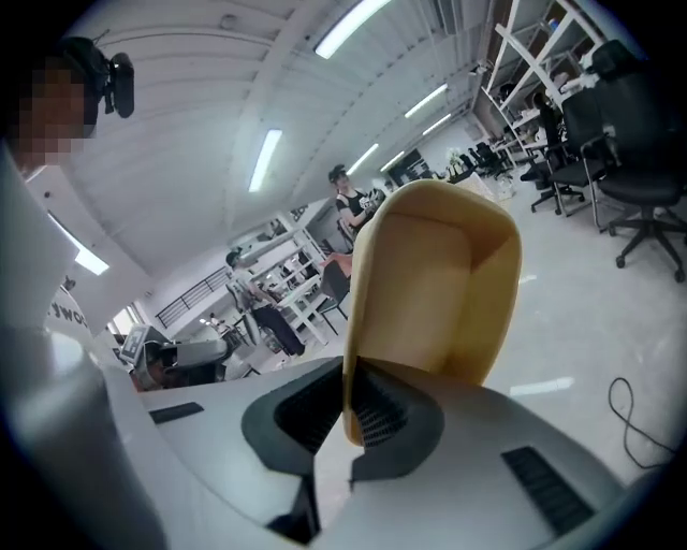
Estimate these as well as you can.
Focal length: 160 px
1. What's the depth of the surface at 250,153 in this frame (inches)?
69.9 in
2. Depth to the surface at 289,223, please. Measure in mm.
3965 mm
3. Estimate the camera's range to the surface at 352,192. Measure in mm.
1582 mm
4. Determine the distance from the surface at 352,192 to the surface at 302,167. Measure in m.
2.313 m
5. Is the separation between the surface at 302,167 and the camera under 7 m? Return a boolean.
True
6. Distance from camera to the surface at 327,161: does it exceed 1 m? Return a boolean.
True
